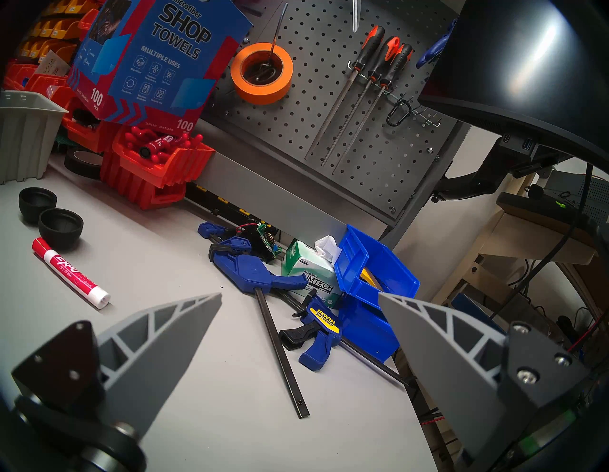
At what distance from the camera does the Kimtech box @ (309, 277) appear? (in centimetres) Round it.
Looks like 44 centimetres.

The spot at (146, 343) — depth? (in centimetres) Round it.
Its depth is about 6 centimetres.

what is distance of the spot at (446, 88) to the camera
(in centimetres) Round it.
The camera is 28 centimetres from the spot at (446, 88).

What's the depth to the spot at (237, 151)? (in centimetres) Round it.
I'd say 53 centimetres.

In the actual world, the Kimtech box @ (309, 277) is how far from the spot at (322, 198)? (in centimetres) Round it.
roughly 21 centimetres

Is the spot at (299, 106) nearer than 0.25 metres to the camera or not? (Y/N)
N

